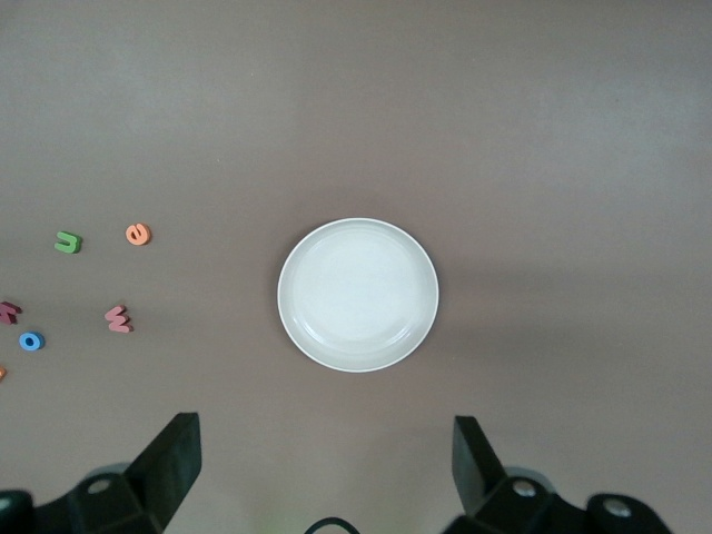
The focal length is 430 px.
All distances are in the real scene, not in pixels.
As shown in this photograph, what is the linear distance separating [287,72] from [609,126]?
38.8cm

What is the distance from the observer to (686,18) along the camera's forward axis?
1.615 feet

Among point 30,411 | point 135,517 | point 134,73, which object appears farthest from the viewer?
point 30,411

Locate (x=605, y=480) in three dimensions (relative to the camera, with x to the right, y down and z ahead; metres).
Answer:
(0.363, 0.311, 0.627)

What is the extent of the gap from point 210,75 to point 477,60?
12.10 inches

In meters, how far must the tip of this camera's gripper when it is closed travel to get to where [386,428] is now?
0.469

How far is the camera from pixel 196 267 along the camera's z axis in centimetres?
54.0

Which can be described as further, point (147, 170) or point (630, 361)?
point (630, 361)

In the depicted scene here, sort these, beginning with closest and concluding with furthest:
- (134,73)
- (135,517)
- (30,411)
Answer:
(135,517) < (134,73) < (30,411)

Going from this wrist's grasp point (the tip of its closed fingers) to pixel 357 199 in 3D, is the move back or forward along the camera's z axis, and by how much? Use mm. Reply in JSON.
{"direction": "forward", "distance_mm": 363}

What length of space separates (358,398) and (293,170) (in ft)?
1.030

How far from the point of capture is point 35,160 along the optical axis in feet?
1.652

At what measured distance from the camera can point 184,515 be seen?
2.050 ft

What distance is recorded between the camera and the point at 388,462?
0.612 metres

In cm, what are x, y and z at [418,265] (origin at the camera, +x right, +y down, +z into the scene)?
(7.4, -0.4, 53.3)

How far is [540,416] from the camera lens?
0.602 m

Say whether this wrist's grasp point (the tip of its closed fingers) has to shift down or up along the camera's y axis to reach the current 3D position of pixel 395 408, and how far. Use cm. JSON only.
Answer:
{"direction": "down", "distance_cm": 13.4}

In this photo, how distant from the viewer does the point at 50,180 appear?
0.510m

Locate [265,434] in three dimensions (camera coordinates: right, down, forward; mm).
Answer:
(-130, 231, 597)

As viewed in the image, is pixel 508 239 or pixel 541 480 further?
pixel 541 480

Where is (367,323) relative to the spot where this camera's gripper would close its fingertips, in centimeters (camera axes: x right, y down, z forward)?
(2.2, 1.1, 39.5)

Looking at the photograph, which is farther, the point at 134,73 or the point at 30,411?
the point at 30,411

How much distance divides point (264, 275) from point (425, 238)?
208mm

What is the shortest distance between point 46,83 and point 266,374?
431mm

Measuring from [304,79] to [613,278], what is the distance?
1.519 feet

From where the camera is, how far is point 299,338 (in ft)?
1.799

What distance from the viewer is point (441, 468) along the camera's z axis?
0.617 metres
